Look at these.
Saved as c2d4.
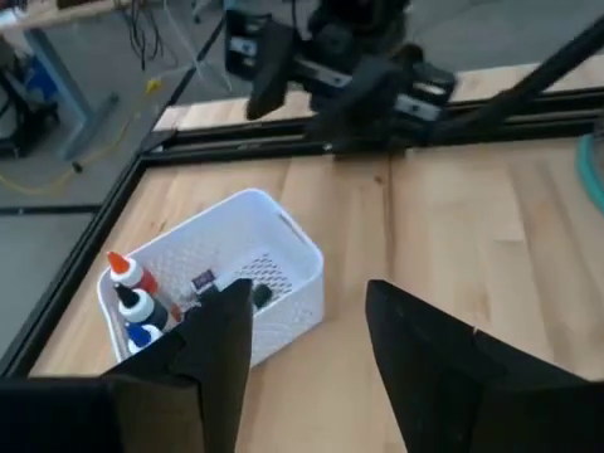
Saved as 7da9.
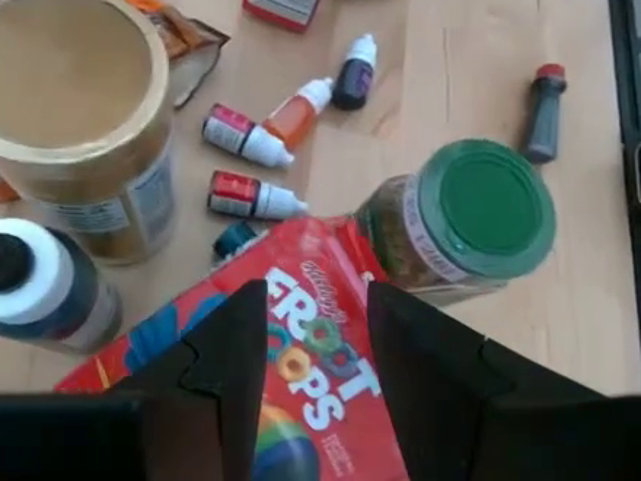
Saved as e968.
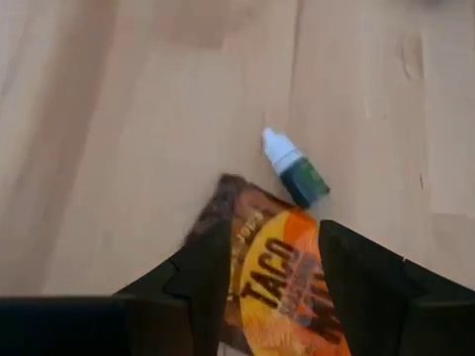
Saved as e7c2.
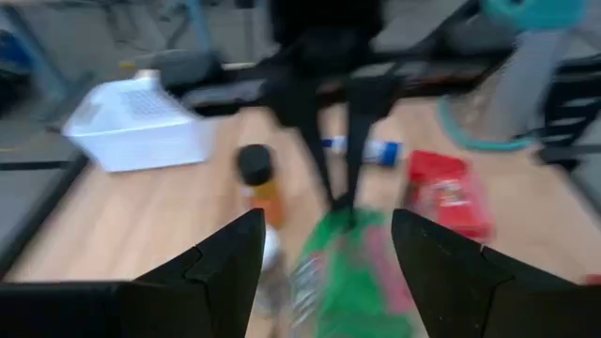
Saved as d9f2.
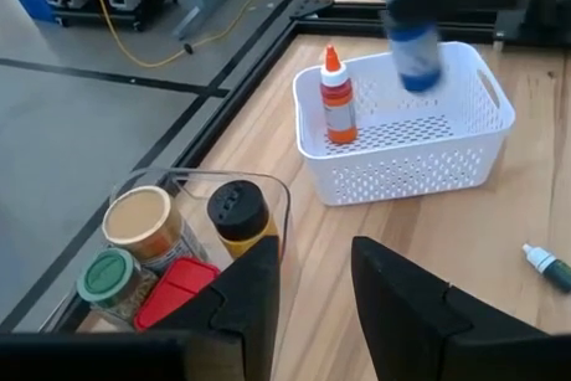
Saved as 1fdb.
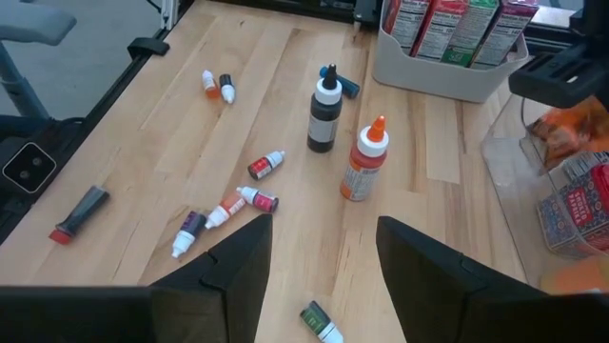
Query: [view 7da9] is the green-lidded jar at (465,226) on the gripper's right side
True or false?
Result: true
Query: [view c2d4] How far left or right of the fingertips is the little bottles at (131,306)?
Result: Maybe 133 mm to the left.
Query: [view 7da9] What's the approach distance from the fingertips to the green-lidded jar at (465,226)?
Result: Estimated 30 mm.
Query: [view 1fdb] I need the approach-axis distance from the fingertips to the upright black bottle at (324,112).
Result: 241 mm.
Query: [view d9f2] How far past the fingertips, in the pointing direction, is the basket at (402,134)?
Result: Close to 370 mm.
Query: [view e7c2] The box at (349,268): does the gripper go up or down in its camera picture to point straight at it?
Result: Down from the camera's view.
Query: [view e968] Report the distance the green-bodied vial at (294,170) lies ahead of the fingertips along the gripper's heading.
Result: 63 mm in the pointing direction.
